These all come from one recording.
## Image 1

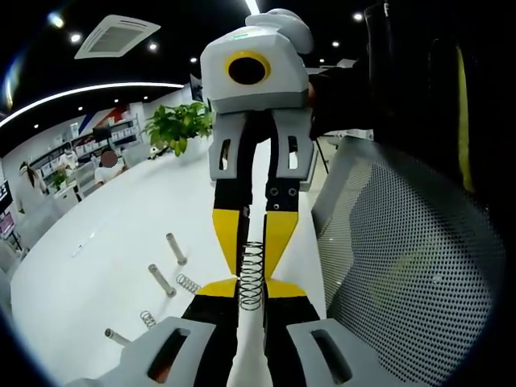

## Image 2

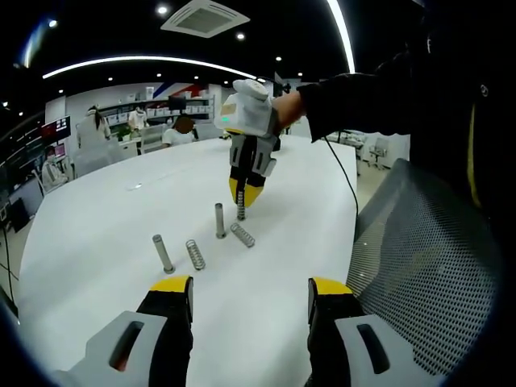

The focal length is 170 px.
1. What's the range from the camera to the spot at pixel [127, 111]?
Estimated at 337.8 centimeters.
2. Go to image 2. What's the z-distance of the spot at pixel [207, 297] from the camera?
17.0 centimeters, roughly.
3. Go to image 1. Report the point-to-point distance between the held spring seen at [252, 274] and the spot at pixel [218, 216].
Looks like 4.8 centimeters.
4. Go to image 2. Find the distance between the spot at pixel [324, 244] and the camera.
About 25.9 centimeters.
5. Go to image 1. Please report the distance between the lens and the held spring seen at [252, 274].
11.3 centimeters, roughly.
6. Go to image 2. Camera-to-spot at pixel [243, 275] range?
The camera is 20.3 centimeters from the spot at pixel [243, 275].
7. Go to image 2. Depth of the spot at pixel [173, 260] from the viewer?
Its depth is about 21.5 centimeters.
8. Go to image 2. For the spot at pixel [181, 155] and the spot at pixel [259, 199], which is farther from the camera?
My answer is the spot at pixel [181, 155].
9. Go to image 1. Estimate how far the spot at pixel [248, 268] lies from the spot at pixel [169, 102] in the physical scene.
Estimated: 687.4 centimeters.
